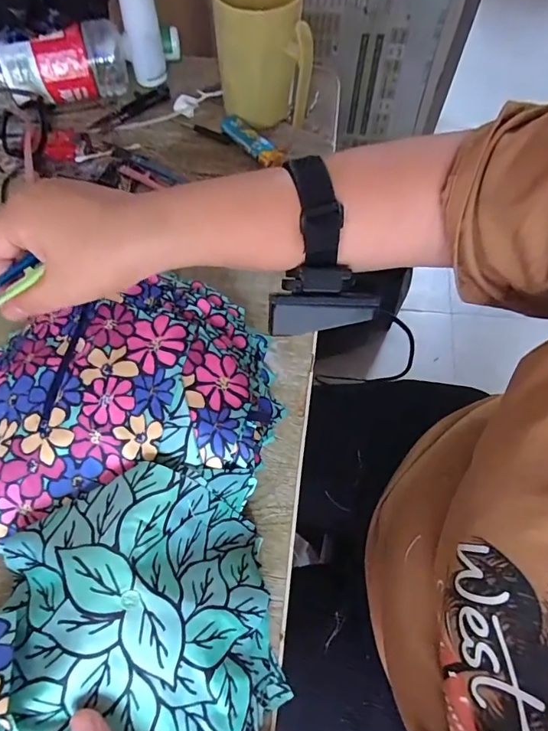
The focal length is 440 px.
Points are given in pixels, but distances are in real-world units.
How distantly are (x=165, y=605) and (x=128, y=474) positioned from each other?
7.5 cm

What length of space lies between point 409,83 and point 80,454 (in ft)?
4.742

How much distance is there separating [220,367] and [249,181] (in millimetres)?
112

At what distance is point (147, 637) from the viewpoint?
0.203 m

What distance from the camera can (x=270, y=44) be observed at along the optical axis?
45.1cm

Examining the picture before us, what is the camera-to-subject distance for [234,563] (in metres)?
0.270

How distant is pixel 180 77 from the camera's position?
1.924ft

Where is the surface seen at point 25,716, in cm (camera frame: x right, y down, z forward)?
(-11.9, 16.8, 18.0)

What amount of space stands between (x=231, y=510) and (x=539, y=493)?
17.4 cm

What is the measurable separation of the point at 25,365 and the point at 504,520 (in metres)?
0.295

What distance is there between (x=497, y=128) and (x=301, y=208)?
0.108m

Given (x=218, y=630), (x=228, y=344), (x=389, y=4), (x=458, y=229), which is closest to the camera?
(x=218, y=630)

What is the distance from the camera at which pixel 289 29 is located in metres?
0.445

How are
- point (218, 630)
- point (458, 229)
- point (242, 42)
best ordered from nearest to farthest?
1. point (218, 630)
2. point (458, 229)
3. point (242, 42)

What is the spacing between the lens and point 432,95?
1411mm

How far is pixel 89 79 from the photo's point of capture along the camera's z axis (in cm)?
50.9

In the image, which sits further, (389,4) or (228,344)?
(389,4)

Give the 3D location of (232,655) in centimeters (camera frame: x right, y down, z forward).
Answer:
(-2.5, 17.0, 23.2)

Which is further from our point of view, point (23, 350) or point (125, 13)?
point (125, 13)

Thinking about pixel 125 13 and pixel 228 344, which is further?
pixel 125 13

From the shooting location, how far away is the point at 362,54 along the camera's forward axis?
1.306 meters

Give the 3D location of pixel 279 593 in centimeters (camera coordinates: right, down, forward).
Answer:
(0.4, 16.0, 28.5)

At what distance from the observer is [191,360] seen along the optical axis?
282 millimetres
